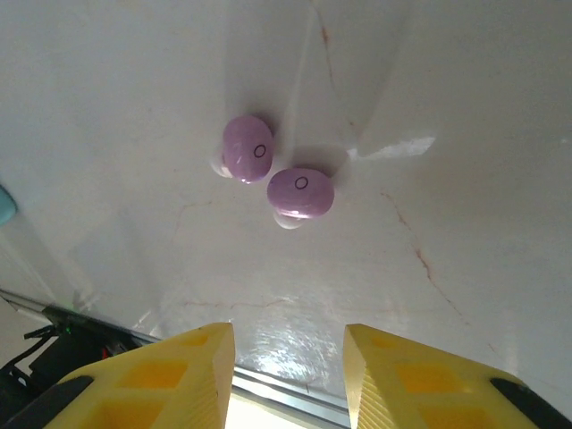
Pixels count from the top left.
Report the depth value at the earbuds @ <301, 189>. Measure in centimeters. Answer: About 10.6 centimeters.
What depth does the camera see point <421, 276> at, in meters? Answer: About 0.119 meters.
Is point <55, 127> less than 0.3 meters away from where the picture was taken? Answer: Yep.
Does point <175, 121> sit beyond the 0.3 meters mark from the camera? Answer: Nope.
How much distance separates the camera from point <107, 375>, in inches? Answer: About 2.5 inches.
